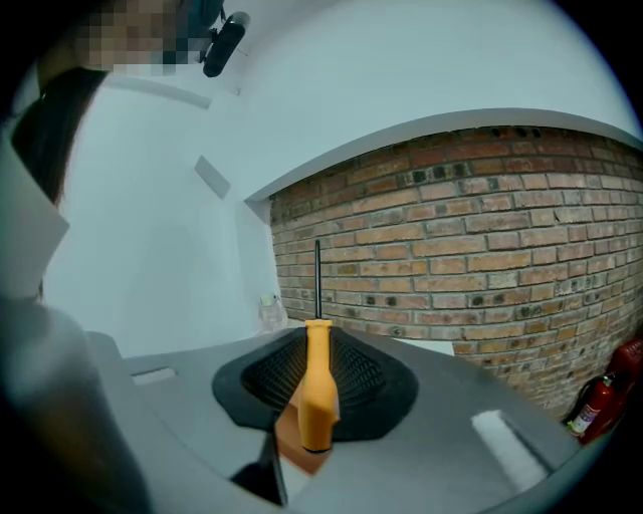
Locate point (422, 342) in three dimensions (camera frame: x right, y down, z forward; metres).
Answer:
(0.356, 0.311, 0.420)

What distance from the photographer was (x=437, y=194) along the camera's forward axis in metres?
0.384

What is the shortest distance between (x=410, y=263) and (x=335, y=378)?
46.7 centimetres

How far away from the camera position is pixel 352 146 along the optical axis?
395 mm

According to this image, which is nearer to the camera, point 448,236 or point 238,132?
point 448,236

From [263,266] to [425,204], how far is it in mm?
759

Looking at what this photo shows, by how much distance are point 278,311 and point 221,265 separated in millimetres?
358

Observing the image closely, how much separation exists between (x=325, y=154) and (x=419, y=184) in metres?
0.318

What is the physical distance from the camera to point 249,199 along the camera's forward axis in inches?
27.42

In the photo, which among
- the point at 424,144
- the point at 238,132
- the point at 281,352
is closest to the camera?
the point at 281,352

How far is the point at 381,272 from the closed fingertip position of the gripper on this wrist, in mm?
461

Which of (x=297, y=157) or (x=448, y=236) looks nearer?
(x=448, y=236)

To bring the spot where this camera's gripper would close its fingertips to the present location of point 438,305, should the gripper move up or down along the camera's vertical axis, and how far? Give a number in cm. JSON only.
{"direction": "down", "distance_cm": 11.8}

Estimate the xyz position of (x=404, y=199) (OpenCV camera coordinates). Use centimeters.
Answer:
(27.7, -17.8, 44.3)

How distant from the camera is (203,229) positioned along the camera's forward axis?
24.46 inches

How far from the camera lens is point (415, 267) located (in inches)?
17.45

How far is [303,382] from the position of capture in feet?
0.301

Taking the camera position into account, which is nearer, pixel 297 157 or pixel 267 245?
pixel 297 157

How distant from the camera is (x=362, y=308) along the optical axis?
55.8 centimetres

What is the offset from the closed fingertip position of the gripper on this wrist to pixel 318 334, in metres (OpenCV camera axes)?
(0.006, 0.009, 0.000)

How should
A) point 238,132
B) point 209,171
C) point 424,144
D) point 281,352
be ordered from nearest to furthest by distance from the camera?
point 281,352 → point 424,144 → point 209,171 → point 238,132

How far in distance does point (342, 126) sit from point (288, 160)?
0.726ft

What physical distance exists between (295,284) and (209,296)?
0.413m

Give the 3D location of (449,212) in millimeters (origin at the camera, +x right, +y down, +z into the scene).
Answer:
(396, -126, 370)

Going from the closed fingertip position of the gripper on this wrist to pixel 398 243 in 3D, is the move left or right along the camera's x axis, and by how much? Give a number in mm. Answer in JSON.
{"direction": "right", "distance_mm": 270}

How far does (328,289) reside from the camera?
640 mm

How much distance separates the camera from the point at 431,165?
37.9 cm
